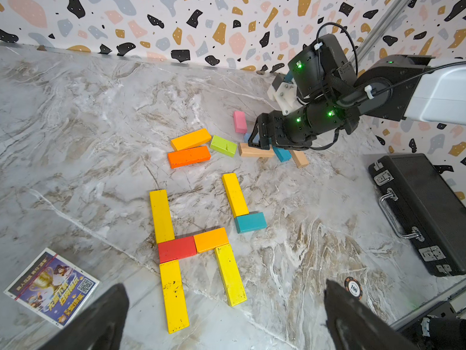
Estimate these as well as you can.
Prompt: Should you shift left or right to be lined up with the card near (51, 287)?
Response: left

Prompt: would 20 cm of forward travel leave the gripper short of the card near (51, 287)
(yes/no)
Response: no

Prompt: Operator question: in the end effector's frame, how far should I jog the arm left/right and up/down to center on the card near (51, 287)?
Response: 22.9 cm to the left, then 14.8 cm down

